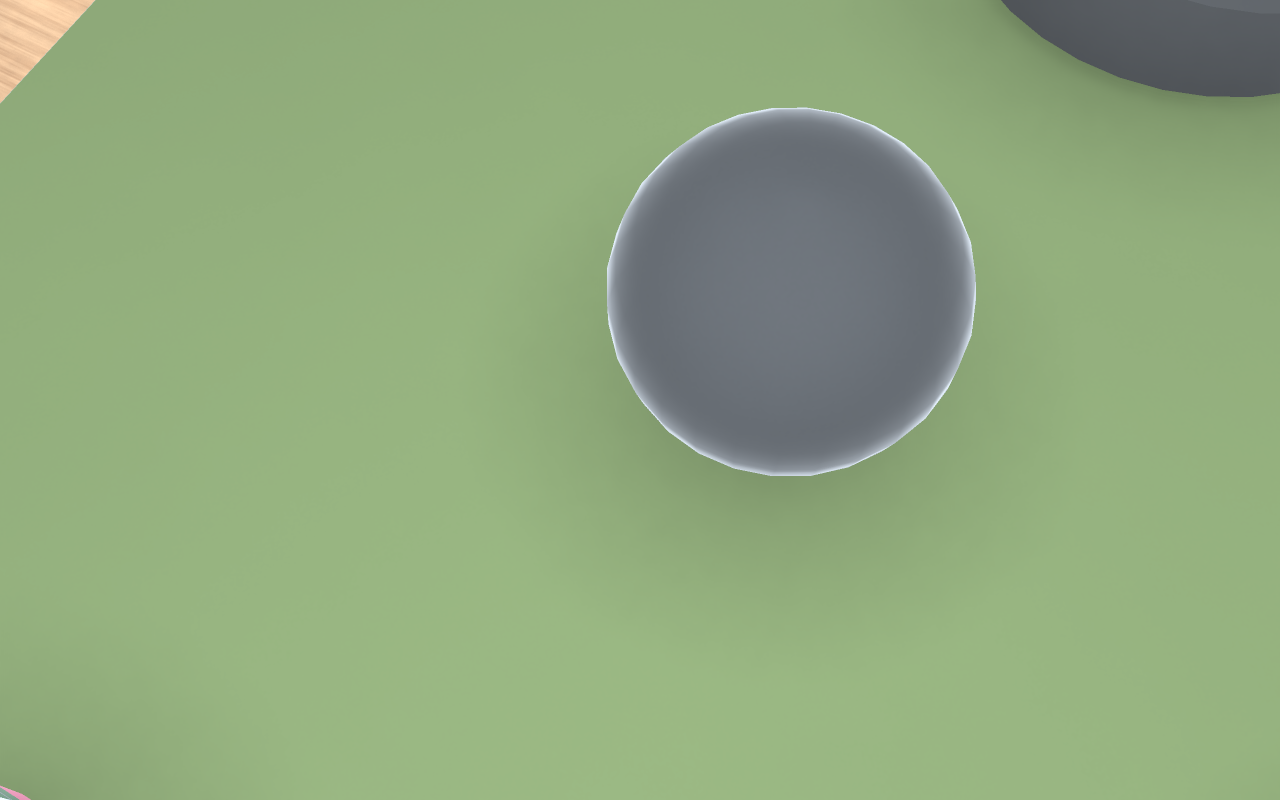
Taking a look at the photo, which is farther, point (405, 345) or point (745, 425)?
point (405, 345)

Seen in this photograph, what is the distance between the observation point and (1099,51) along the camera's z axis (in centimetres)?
28.4

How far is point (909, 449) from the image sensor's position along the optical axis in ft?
0.833

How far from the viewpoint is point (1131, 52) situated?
0.917 ft

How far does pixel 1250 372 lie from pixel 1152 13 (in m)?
0.079

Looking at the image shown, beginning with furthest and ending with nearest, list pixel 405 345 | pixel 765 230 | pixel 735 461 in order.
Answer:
pixel 405 345, pixel 735 461, pixel 765 230

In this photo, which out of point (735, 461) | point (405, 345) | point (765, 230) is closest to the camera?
point (765, 230)

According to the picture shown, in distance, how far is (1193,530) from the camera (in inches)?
9.69

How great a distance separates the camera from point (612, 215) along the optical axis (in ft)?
0.911

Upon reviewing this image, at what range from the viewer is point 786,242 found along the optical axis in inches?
7.79

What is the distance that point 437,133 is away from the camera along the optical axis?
0.287 metres

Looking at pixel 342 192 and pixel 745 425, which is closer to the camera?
pixel 745 425

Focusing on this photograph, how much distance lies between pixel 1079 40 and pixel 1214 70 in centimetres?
2.9

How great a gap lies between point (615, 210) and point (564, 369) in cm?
4.0

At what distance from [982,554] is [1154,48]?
0.121 metres

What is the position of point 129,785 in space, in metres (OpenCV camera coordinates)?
(-0.092, 0.070, 0.228)

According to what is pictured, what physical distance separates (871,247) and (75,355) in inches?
6.66

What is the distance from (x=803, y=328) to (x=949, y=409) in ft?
0.233

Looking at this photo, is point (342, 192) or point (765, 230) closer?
point (765, 230)

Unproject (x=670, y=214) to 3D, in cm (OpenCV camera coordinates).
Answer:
(0.5, -3.1, 20.8)

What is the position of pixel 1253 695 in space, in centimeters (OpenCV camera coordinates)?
(11.3, 5.5, 23.3)

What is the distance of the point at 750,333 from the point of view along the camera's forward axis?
7.87 inches

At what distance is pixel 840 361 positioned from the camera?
201 mm
